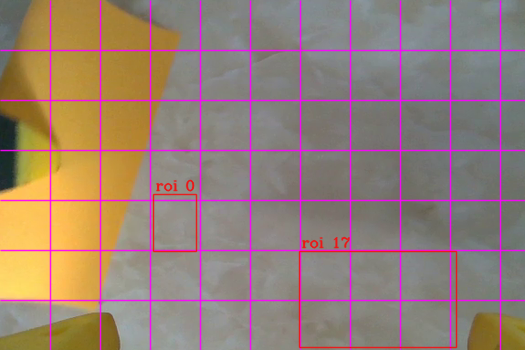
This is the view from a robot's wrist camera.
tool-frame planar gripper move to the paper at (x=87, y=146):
Left 0.129 metres and up 0.002 metres.
